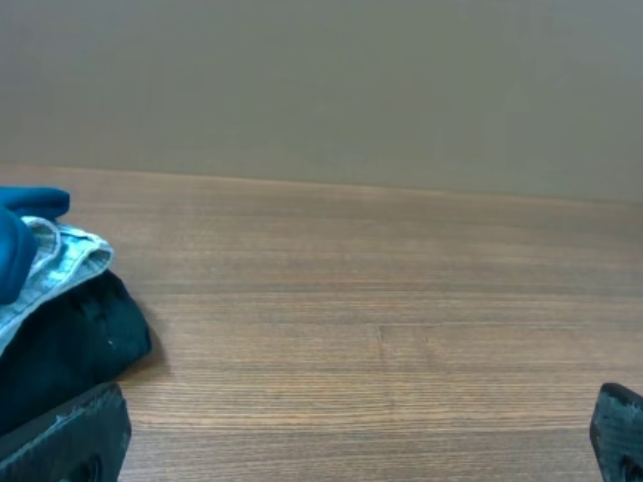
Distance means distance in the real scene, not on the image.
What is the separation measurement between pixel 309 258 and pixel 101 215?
0.221 m

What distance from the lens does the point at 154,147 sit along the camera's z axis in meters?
0.591

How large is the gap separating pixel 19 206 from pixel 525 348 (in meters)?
0.374

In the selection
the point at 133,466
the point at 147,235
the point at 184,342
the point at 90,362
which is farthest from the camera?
the point at 147,235

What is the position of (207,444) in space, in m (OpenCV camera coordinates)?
(-0.065, 0.118, 0.285)

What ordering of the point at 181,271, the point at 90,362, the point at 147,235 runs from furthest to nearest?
1. the point at 147,235
2. the point at 181,271
3. the point at 90,362

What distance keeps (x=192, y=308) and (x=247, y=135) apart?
26.6cm

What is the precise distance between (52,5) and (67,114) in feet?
0.376

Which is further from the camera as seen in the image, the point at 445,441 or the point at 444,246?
the point at 444,246

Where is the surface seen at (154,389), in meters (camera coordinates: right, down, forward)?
(-0.106, 0.095, 0.317)

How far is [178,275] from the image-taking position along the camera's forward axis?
1.400 ft

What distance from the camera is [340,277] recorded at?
0.444 meters

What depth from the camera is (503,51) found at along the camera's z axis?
0.535 meters

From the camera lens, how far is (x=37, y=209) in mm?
334

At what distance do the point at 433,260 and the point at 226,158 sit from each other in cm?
28.6

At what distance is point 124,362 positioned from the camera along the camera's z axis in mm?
311

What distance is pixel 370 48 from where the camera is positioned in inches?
20.99

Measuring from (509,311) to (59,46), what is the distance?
1.739 feet

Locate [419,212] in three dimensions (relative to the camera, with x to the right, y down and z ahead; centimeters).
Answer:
(11.8, -3.5, 57.0)

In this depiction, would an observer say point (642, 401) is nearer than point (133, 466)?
Yes

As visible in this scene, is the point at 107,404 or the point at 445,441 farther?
the point at 445,441

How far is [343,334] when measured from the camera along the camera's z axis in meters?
0.375

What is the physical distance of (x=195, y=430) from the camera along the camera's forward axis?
11.51 inches
